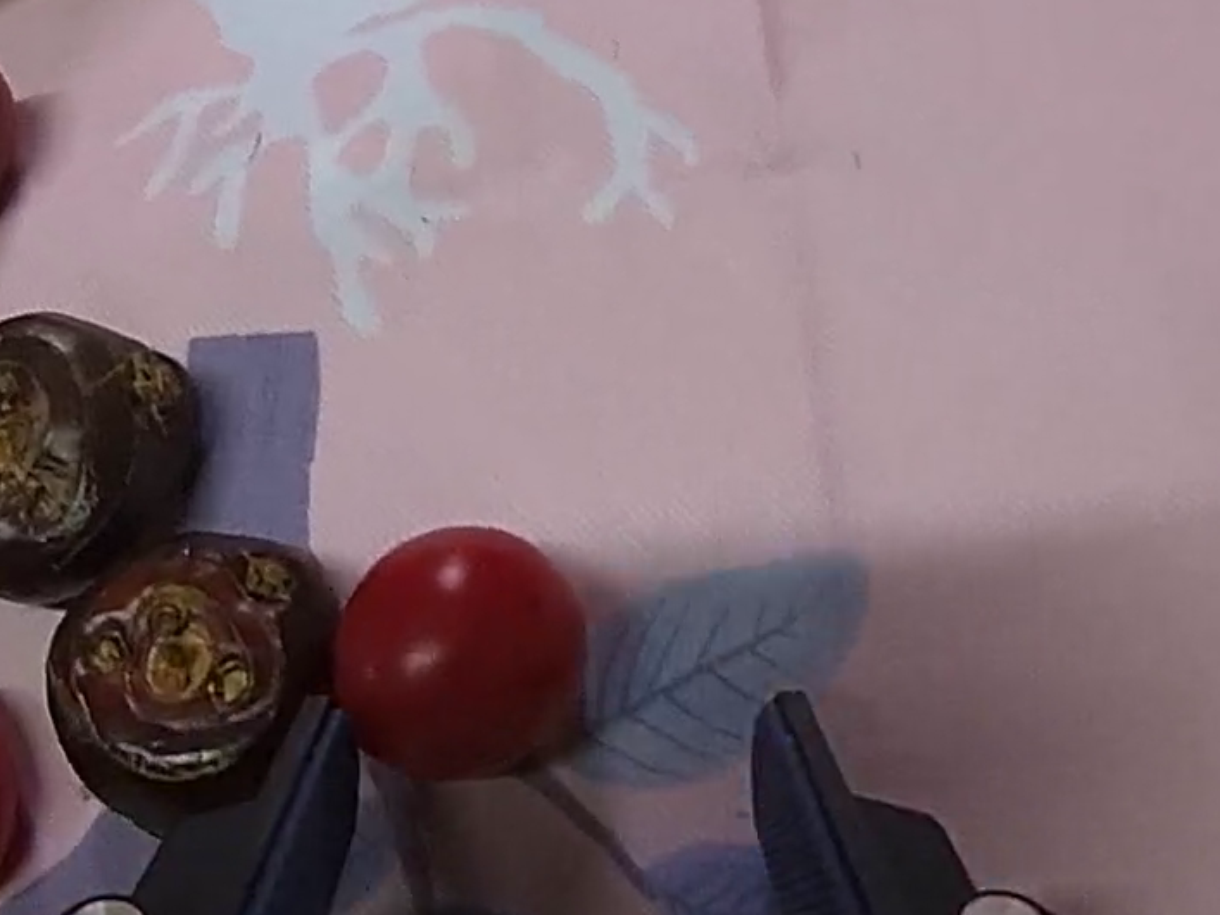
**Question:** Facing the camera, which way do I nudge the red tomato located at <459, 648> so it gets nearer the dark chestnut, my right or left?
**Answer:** Right.

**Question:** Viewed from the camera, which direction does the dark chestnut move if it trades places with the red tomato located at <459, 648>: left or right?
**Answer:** Right.

